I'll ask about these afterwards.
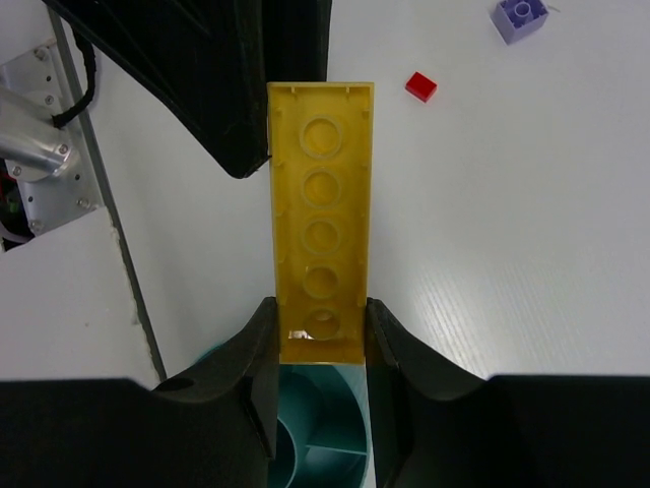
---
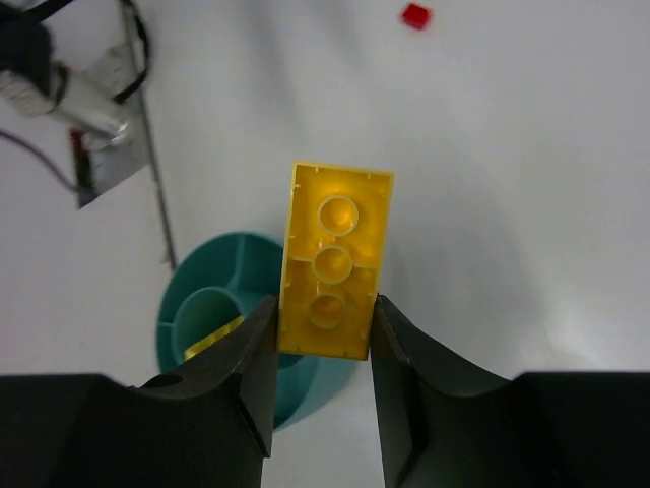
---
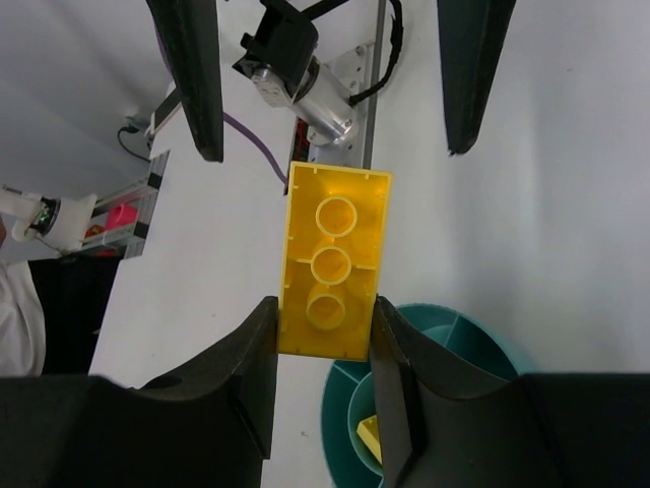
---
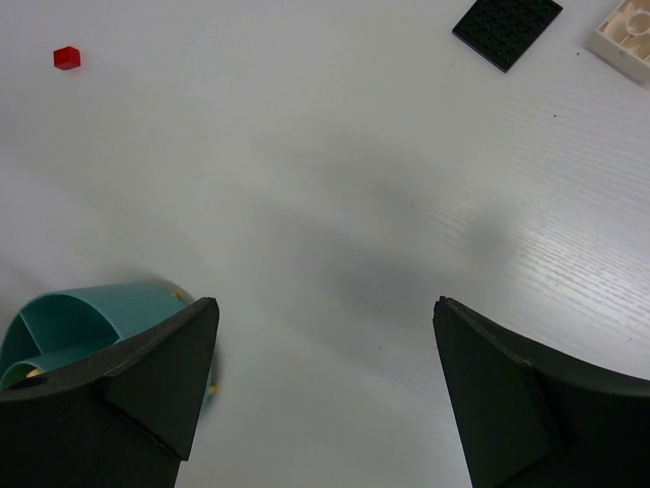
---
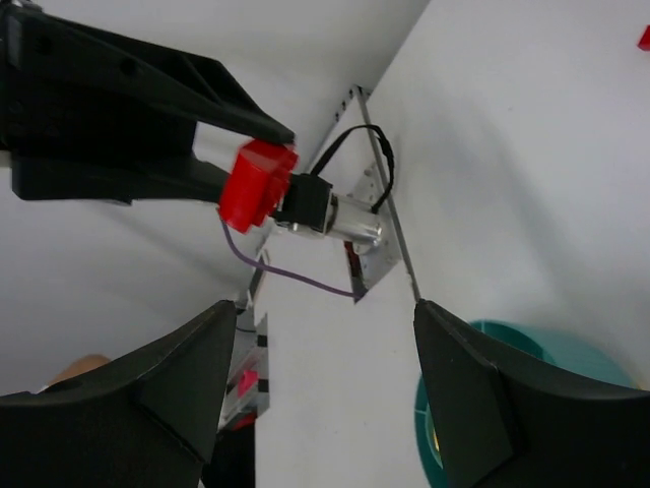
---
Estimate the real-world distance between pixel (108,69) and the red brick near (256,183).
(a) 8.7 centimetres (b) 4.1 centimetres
(a) 8.7 centimetres
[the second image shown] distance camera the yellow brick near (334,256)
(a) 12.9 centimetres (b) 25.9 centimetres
(a) 12.9 centimetres
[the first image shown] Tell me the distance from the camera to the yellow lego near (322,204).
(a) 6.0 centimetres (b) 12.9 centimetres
(b) 12.9 centimetres
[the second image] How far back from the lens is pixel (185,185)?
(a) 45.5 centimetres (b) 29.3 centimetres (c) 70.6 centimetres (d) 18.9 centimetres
(a) 45.5 centimetres
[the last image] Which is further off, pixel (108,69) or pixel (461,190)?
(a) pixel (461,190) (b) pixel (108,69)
(a) pixel (461,190)
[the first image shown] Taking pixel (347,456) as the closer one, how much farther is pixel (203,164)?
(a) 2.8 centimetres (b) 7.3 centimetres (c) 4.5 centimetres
(b) 7.3 centimetres
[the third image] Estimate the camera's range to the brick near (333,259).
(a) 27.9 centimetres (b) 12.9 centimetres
(b) 12.9 centimetres
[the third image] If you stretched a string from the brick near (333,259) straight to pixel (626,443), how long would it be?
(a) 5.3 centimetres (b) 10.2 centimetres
(b) 10.2 centimetres
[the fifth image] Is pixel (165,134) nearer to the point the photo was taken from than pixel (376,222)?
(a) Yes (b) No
(a) Yes
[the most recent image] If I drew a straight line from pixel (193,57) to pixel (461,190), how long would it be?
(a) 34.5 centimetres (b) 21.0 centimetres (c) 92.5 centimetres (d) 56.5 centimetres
(a) 34.5 centimetres
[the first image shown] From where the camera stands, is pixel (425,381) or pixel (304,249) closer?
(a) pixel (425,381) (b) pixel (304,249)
(a) pixel (425,381)
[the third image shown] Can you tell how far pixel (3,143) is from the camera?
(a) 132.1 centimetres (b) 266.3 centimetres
(a) 132.1 centimetres
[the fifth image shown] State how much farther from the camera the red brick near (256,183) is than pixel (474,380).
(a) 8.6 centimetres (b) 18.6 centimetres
(a) 8.6 centimetres
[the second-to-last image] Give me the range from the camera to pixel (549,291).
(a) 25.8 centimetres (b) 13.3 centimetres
(a) 25.8 centimetres
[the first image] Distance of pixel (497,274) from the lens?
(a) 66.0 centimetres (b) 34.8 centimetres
(b) 34.8 centimetres
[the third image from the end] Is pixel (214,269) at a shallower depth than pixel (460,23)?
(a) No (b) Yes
(a) No
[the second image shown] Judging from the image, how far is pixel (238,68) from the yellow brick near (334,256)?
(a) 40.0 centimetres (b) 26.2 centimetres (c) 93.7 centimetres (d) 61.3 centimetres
(a) 40.0 centimetres
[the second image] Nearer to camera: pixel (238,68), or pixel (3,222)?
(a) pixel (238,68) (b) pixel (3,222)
(a) pixel (238,68)
